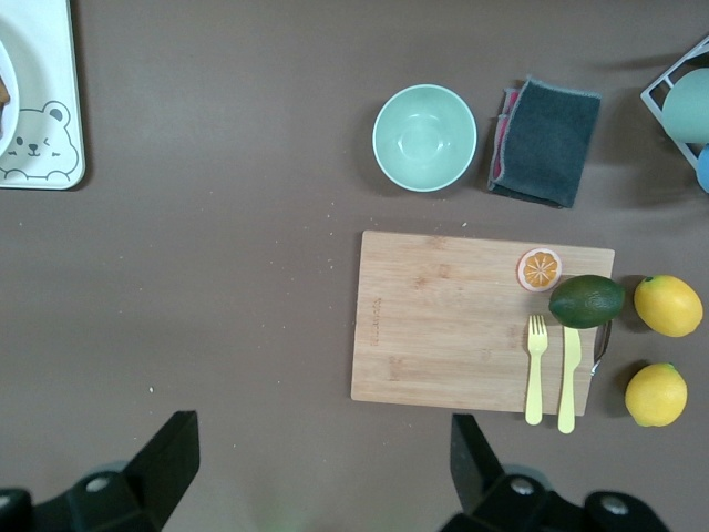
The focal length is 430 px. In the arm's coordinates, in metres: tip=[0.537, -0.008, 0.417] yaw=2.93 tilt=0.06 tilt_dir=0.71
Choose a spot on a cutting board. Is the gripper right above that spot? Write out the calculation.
Cutting board: pixel (444, 307)
Going straight down, the gripper lands at: (357, 260)
Gap right in the picture ~ 0.116 m
Gap up in the picture ~ -0.062 m
Picture right, in the arm's axes = (cos(yaw), sin(yaw)) = (cos(2.93), sin(2.93)) = (-0.978, 0.210)
Picture up, in the arm's axes = (-sin(yaw), cos(yaw)) = (-0.210, -0.978)
Move = gap right * picture right + gap up * picture up = 0.116 * (-0.978, 0.210) + (-0.062) * (-0.210, -0.978) = (-0.100, 0.085) m
Goal = tip + move = (0.537, -0.008) + (-0.100, 0.085) = (0.437, 0.077) m
Length of the move = sqrt((-0.100)**2 + 0.085**2) = 0.131 m
Lined up (within 0.02 m)? 0.131 >= 0.02, so no
